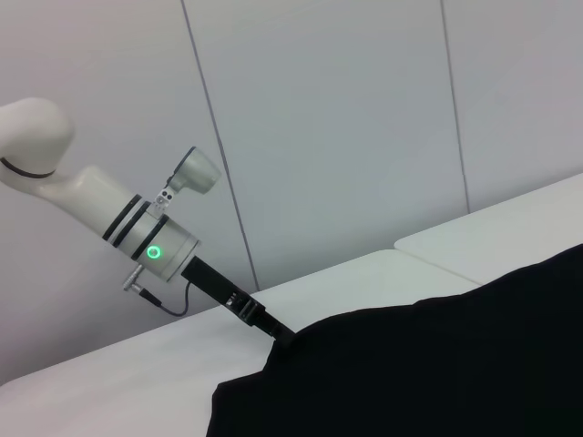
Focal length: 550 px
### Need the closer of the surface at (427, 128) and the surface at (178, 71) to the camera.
the surface at (178, 71)

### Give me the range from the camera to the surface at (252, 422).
50.3 centimetres

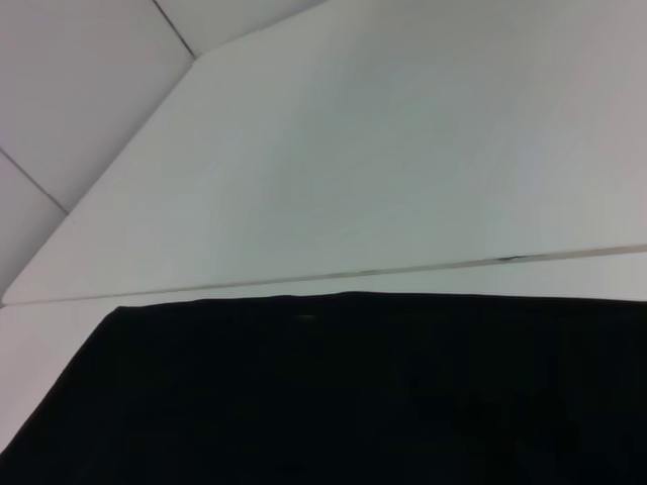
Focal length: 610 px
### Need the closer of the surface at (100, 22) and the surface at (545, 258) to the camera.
the surface at (545, 258)

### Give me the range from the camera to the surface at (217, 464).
39.1 centimetres

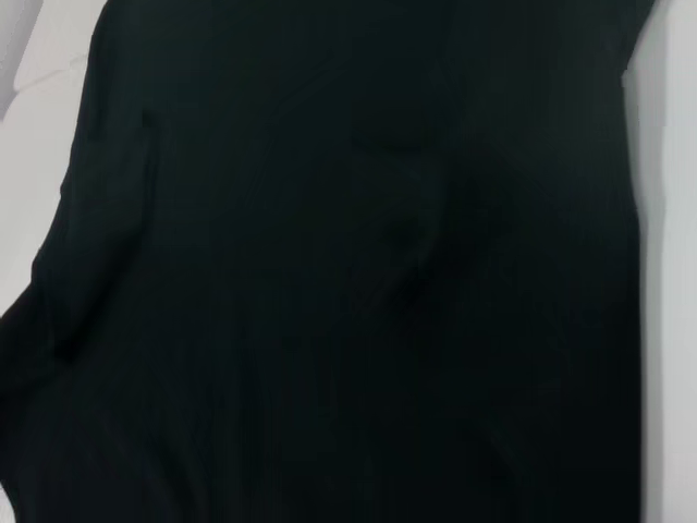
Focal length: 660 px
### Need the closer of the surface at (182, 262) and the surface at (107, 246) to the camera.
the surface at (182, 262)

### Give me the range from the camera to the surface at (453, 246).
26.9 centimetres

